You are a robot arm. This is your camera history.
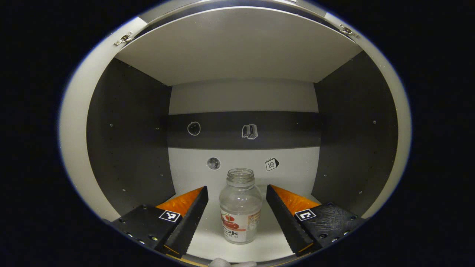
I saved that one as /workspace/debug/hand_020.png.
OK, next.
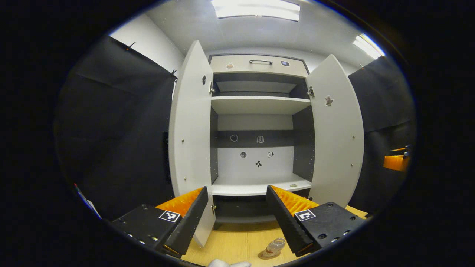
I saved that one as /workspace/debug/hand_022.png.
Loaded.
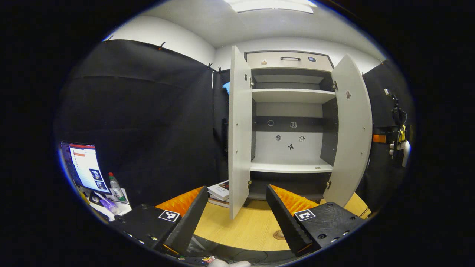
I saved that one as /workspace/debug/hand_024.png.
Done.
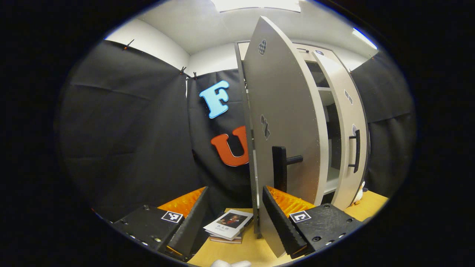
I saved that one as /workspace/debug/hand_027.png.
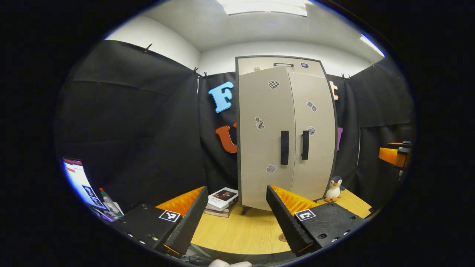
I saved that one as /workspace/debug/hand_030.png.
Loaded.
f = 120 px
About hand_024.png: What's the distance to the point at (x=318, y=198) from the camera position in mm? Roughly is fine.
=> 479 mm
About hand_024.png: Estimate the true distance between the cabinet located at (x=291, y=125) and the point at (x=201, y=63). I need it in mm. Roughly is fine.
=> 1049 mm
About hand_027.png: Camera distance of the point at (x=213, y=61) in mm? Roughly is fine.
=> 1257 mm
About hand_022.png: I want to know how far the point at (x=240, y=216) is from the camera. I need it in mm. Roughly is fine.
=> 491 mm
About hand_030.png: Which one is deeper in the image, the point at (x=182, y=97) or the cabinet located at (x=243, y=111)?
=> the point at (x=182, y=97)
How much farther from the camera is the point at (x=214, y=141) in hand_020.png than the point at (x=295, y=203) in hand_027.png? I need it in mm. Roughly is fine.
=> 242 mm
